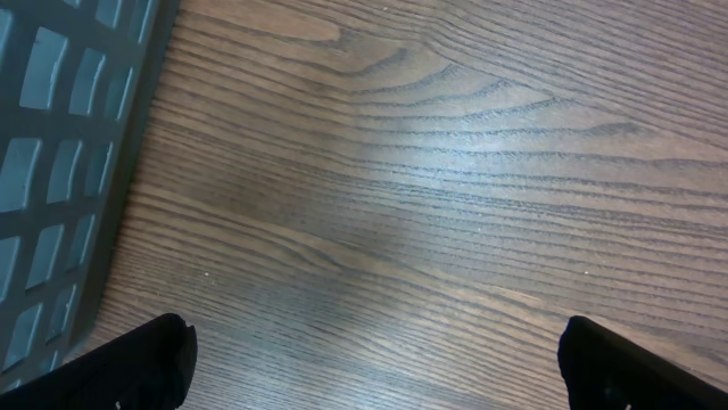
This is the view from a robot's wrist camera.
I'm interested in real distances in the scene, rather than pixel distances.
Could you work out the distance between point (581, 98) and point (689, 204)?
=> 3.8 in
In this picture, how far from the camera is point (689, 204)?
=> 8.9 in
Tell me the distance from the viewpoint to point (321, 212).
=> 8.9 in
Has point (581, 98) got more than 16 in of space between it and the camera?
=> no
